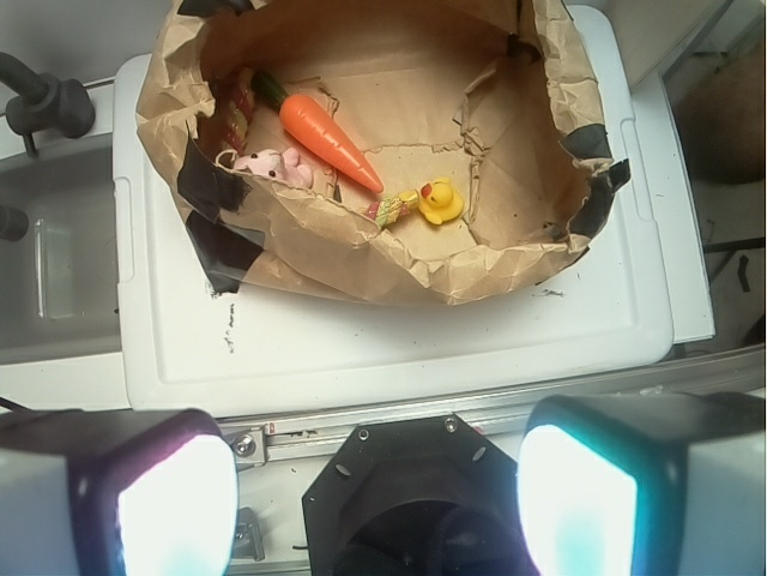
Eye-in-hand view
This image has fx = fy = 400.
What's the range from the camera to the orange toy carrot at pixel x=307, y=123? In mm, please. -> 284mm
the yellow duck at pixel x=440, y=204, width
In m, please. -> 0.028m
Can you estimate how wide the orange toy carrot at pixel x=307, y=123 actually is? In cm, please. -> 2.8cm
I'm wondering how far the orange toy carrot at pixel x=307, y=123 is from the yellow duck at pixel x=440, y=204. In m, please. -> 0.113m
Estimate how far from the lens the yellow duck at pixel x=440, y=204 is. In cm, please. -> 28.1cm
